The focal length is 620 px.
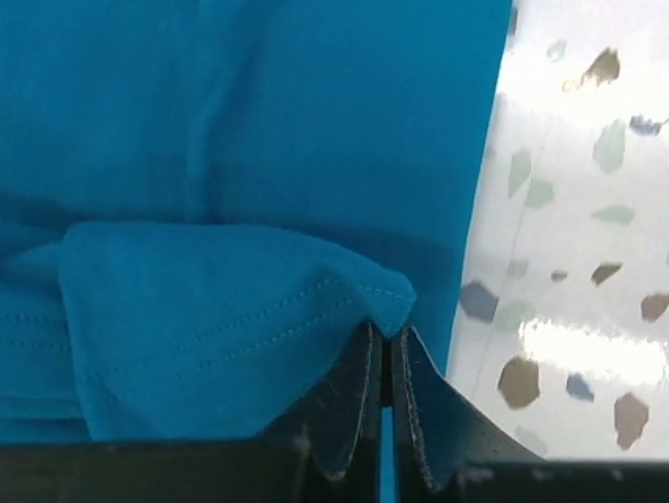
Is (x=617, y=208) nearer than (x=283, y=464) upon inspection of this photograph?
No

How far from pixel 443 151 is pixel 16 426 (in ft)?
0.524

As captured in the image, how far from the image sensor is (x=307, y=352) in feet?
0.507

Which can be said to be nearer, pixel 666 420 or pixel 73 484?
pixel 73 484

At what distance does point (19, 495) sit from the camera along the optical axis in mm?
33

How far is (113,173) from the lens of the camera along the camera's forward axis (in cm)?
20.7

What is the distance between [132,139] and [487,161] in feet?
0.371

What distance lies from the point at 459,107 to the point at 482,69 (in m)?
0.013

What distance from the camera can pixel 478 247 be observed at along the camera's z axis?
20.0 centimetres

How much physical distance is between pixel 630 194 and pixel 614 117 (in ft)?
0.081

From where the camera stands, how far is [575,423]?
20.8 cm

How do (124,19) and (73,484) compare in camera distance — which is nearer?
(73,484)

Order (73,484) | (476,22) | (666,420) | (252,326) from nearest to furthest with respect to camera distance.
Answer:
(73,484) < (252,326) < (476,22) < (666,420)

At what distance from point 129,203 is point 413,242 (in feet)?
0.306

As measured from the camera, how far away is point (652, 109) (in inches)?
7.15

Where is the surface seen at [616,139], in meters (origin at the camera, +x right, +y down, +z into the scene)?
(0.088, -0.035, 0.185)

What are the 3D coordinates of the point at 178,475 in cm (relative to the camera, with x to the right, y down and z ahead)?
(-0.8, 1.2, 3.3)

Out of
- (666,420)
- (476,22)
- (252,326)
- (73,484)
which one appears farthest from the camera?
(666,420)

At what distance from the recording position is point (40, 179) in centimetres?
21.2

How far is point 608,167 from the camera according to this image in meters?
0.188

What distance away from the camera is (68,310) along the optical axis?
0.172 meters

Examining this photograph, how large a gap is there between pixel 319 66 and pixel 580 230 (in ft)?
0.317

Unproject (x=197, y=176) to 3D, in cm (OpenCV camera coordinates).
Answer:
(-4.2, -2.3, 19.7)
